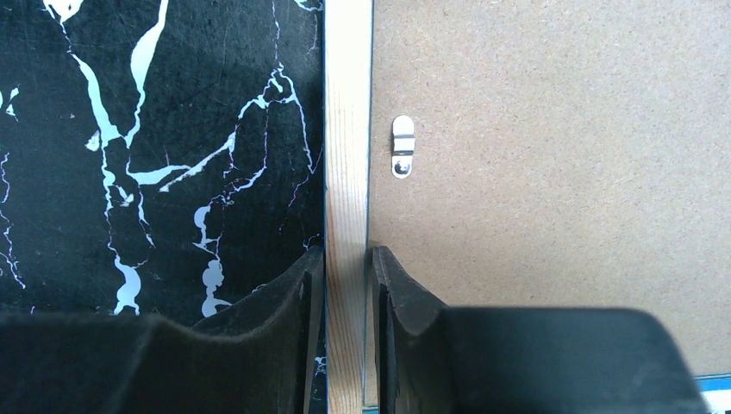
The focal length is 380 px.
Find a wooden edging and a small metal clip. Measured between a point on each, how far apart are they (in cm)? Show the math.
Wooden edging: at (347, 129), depth ≈ 13.6 cm
Small metal clip: at (402, 158), depth ≈ 14.6 cm
Gap across the image ≈ 2.3 cm
Depth gap = 14.6 - 13.6 = 1.0 cm
Total distance = √(gap across the image² + depth gap²) = √(2.3² + 1.0²) = 2.5 cm
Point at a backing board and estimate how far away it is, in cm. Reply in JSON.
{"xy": [552, 172], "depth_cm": 15.6}
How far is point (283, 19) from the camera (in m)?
0.13
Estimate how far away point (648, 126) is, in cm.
15.2
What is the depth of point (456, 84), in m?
0.14
